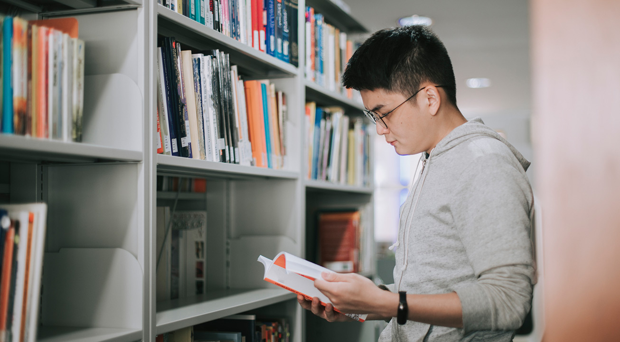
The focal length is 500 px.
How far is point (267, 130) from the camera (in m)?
1.761
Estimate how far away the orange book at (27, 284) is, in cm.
87.8
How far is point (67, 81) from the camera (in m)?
0.960
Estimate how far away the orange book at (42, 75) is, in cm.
91.1
